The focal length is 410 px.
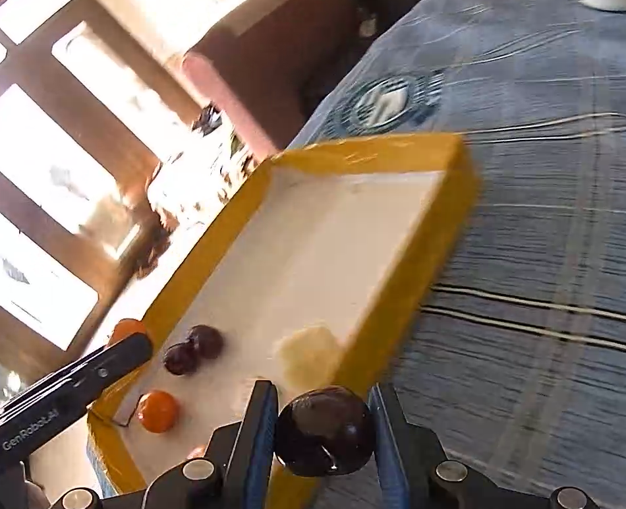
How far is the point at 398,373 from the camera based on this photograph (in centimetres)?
21.3

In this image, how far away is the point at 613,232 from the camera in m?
0.180

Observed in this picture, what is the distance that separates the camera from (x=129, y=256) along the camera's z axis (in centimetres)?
302.2

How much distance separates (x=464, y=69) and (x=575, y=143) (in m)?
0.183

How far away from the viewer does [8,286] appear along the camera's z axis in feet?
7.799

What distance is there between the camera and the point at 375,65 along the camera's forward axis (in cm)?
50.6

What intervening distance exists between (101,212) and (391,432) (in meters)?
3.261

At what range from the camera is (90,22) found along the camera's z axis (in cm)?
255.5

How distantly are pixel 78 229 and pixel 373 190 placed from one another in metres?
3.043

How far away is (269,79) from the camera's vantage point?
1.378 meters

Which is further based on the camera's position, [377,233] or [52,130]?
[52,130]

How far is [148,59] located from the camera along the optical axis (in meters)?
2.941

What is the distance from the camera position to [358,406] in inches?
4.14

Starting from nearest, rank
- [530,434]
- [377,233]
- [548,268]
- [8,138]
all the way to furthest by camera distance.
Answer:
[530,434], [548,268], [377,233], [8,138]

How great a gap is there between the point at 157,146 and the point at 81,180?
69.5cm

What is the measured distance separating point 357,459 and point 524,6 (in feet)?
1.846

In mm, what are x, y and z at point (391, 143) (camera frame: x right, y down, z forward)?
(60, -86, 299)

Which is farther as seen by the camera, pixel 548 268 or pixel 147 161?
pixel 147 161

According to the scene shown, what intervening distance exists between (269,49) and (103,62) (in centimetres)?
220.4

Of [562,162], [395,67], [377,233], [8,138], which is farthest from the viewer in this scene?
[8,138]

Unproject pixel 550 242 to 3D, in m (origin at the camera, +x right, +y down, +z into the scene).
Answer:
(0.136, -0.009, 0.204)

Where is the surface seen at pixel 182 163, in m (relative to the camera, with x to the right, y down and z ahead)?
(-0.808, -0.578, 2.399)

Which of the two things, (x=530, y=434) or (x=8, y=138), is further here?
(x=8, y=138)
